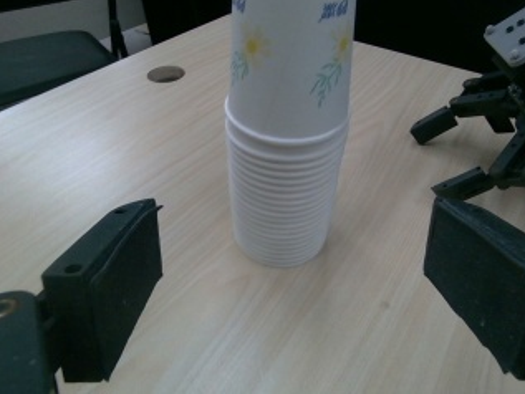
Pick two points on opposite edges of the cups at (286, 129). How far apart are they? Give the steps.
True size ≈ 6.8 cm
Edge pixels: (226, 126), (346, 133)
Apparent size = √((346 - 226)² + (133 - 126)²) = 120 px
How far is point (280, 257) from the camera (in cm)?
25.1
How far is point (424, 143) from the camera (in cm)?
36.8
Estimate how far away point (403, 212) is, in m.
0.300
